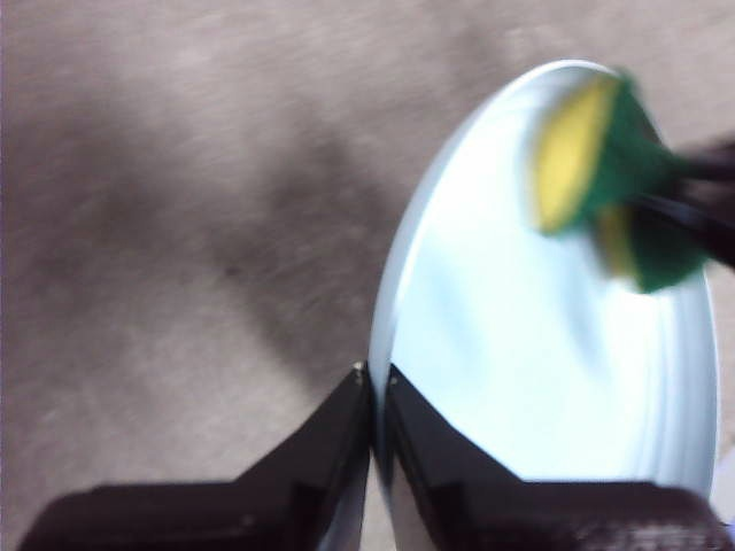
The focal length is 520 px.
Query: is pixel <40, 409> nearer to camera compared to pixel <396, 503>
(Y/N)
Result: N
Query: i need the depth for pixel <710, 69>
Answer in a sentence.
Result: It's about 41.6 centimeters away.
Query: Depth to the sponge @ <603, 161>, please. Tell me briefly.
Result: About 18.4 centimeters from the camera.
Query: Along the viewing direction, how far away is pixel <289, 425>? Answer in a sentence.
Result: The camera is 23.8 centimeters from pixel <289, 425>.
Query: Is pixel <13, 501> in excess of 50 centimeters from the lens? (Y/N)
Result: N
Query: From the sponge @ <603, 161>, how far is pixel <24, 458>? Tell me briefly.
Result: Around 24.3 centimeters, point to point.
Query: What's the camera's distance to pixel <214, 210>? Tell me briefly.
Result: Depth: 24.0 centimeters.
